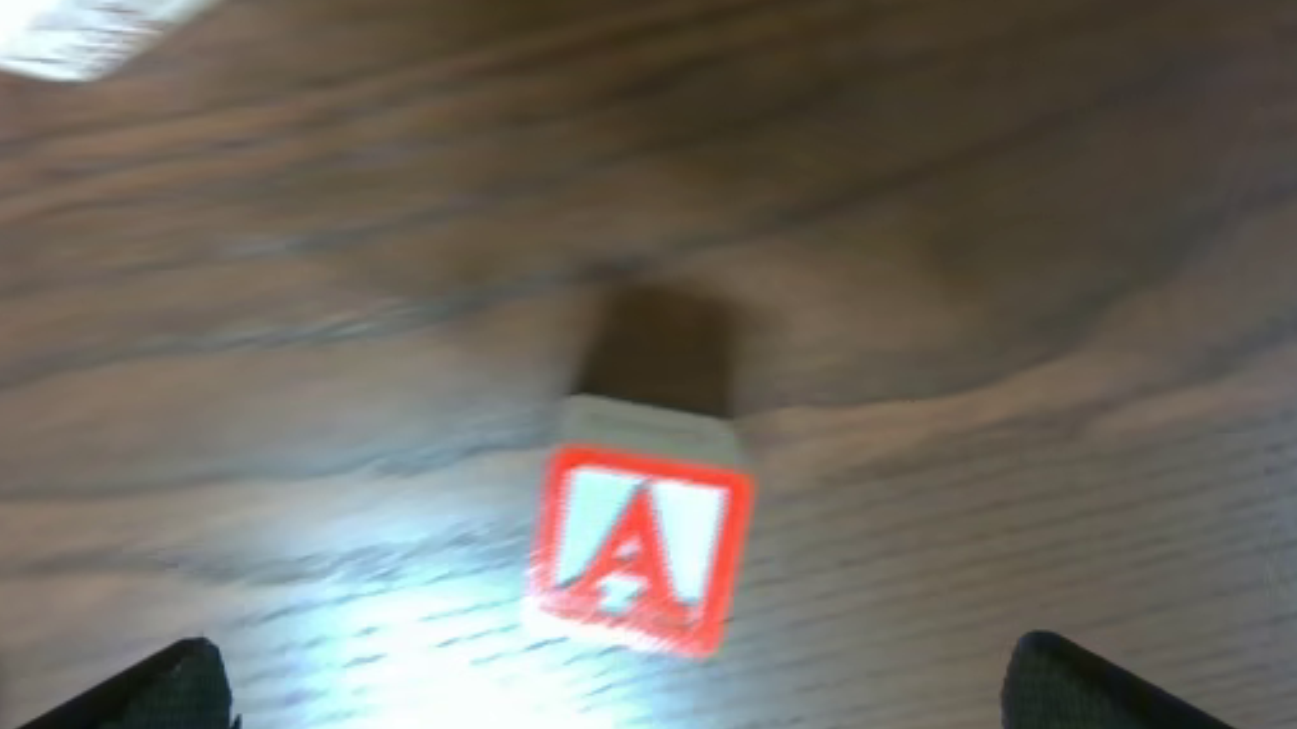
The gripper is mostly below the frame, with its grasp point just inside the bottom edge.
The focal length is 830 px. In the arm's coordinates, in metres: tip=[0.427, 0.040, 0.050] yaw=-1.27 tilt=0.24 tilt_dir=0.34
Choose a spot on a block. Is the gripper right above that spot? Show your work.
Block: pixel (648, 480)
Going straight down, the gripper lands at: (605, 593)
Gap right in the picture ≈ 0.006 m
Gap up in the picture ≈ 0.018 m
Picture right, in the arm's axes = (cos(yaw), sin(yaw)) = (cos(-1.27), sin(-1.27)) = (0.296, -0.955)
Picture up, in the arm's axes = (-sin(yaw), cos(yaw)) = (0.955, 0.296)
Move = gap right × picture right + gap up × picture up = 0.006 × (0.296, -0.955) + 0.018 × (0.955, 0.296) = (0.019, 0.000) m
Target = tip + move = (0.427, 0.040) + (0.019, 0.000) = (0.446, 0.040) m
Distance to move = √(0.019² + 0.000²) = 0.019 m
Lined up (within 0.02 m)? 0.019 < 0.02, so yes
